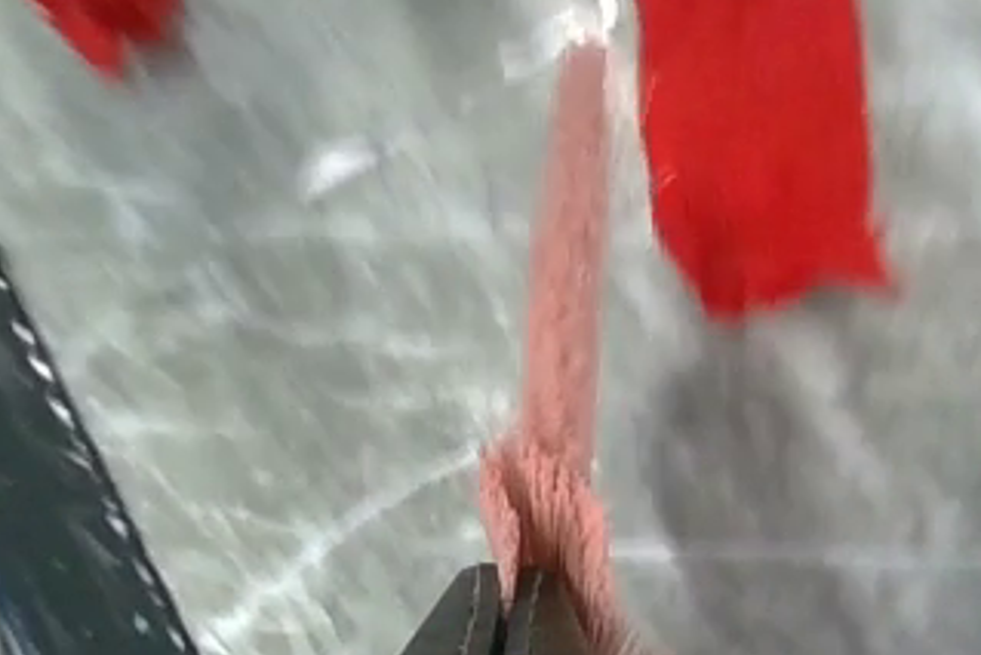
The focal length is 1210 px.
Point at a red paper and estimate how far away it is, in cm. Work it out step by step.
Pixel: (751, 44)
Edges: (641, 95), (864, 70)
Apparent span = √((864 - 641)² + (95 - 70)²) = 224 px
True span ≈ 4.8 cm
Distance from the camera = focal length · true span / apparent span = 1210 · 4.8 / 224 = 25.9 cm
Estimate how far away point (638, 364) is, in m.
0.29
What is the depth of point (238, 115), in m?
0.31
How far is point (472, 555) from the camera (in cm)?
32.1
